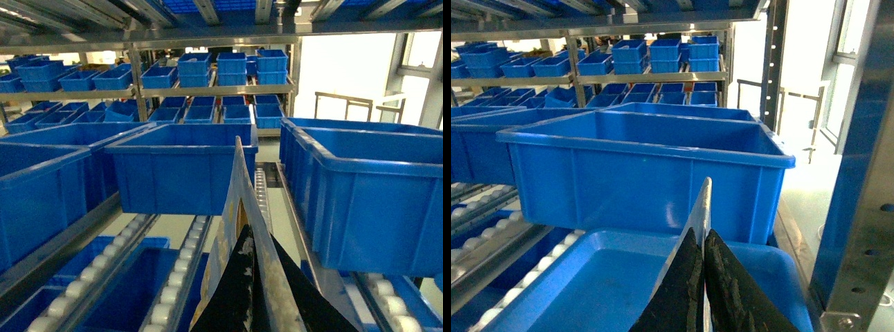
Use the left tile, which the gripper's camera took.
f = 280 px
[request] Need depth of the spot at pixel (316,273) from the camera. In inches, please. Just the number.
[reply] 16.3
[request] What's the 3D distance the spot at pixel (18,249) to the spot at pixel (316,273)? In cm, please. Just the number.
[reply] 46.0
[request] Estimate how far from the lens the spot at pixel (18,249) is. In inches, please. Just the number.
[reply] 16.9
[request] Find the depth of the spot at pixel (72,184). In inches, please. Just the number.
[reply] 21.9
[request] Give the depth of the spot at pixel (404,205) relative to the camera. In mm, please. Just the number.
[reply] 373
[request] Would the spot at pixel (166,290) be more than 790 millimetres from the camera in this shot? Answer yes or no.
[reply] no
